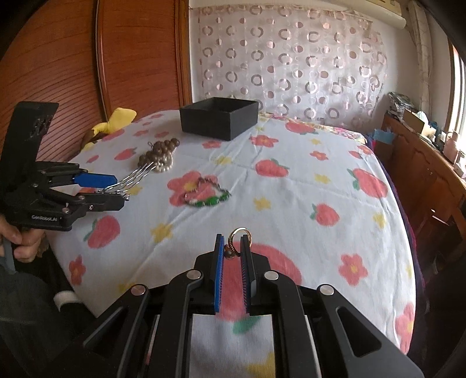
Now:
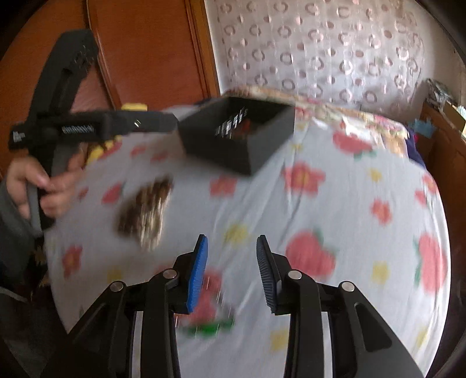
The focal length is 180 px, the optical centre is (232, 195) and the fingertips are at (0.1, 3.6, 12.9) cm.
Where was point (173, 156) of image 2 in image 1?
[173, 132]
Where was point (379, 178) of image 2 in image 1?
[319, 143]
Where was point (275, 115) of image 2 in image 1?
[247, 105]
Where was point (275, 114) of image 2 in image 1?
[247, 105]
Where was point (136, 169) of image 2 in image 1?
[144, 141]
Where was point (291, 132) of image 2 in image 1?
[256, 122]
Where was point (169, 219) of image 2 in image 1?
[177, 158]
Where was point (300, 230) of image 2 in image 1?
[263, 158]
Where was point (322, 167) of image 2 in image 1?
[277, 137]
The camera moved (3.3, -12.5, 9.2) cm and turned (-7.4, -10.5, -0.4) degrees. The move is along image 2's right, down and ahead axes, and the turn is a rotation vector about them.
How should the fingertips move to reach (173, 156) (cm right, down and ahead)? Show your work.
In image 1: (173, 132)
Lens distortion: too large to triangulate
Depth by eye ≈ 27.7 cm
Right of the camera ≈ -9.5 cm
Down from the camera ≈ -6.5 cm
From the fingertips = (right, down, depth) − fingertips = (-9.5, -6.5, 27.7) − (0.1, 3.6, 12.9) = (-9.6, -10.1, 14.8) cm
Between the fingers? no
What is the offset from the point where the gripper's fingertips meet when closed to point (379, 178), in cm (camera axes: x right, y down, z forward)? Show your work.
In image 1: (319, 143)
Lens distortion: too large to triangulate
Depth by eye ≈ 18.7 cm
Right of the camera ≈ 20.6 cm
Down from the camera ≈ -2.4 cm
From the fingertips = (right, down, depth) − fingertips = (20.6, -2.4, 18.7) − (0.1, 3.6, 12.9) = (20.5, -6.0, 5.8) cm
Between the fingers? no
